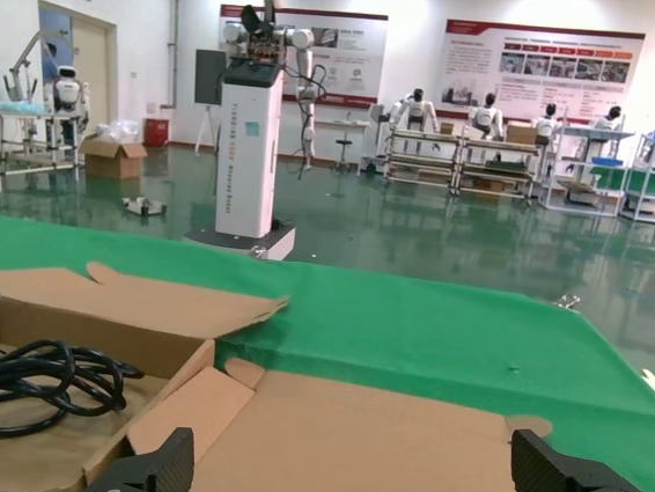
Prompt: What depth does the camera see the spot at pixel (560, 237) at?
[1] 151 centimetres
[2] 87 centimetres
[3] 262 centimetres
[4] 454 centimetres
Response: 4

Prompt: Is the spot at pixel (144, 141) more in the foreground than the lid at (351, 435)?
[1] Yes
[2] No
Response: 2

Prompt: Need depth of the spot at pixel (6, 14) from the camera.
[1] 487 centimetres
[2] 170 centimetres
[3] 288 centimetres
Response: 1

Prompt: Given the spot at pixel (38, 342) and the spot at pixel (619, 226), return the one farther from the camera.
[1] the spot at pixel (619, 226)
[2] the spot at pixel (38, 342)
Response: 1

Prompt: Guess how far the spot at pixel (561, 90) is from the lens.
[1] 297 centimetres
[2] 615 centimetres
Response: 2

